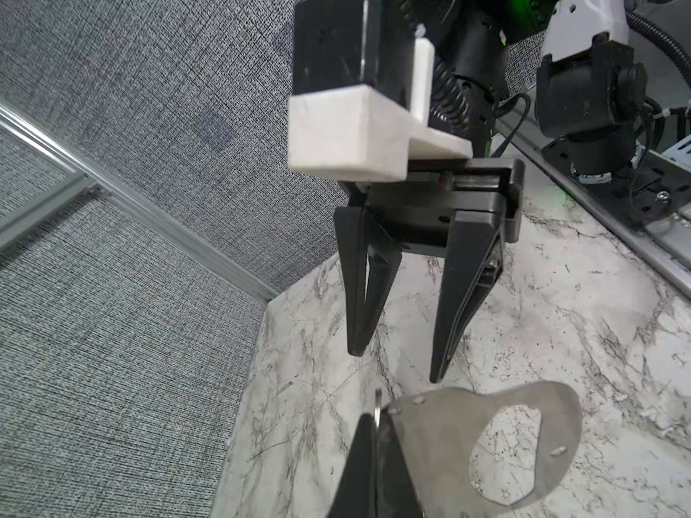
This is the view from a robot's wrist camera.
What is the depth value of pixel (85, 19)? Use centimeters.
53.8
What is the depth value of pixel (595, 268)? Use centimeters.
29.0
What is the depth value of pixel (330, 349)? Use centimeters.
52.9
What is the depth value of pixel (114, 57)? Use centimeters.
56.8
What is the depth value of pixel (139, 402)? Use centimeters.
56.1
